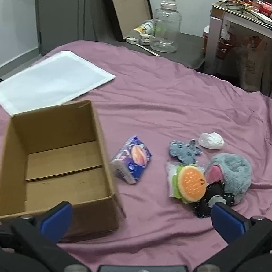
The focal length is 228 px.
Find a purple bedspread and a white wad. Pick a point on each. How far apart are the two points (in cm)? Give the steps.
Purple bedspread: at (175, 105), depth ≈ 52.9 cm
White wad: at (211, 140), depth ≈ 44.3 cm
Offset across the image ≈ 10.5 cm
Depth offset = 52.9 - 44.3 = 8.6 cm
Total distance = √(offset across the image² + depth offset²) = √(10.5² + 8.6²) = 13.6 cm
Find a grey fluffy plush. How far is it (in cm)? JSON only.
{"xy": [231, 174], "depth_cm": 34.8}
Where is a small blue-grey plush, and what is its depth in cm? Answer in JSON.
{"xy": [184, 152], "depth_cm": 42.1}
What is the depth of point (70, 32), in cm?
141.2
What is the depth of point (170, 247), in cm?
31.8
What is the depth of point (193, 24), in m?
1.043
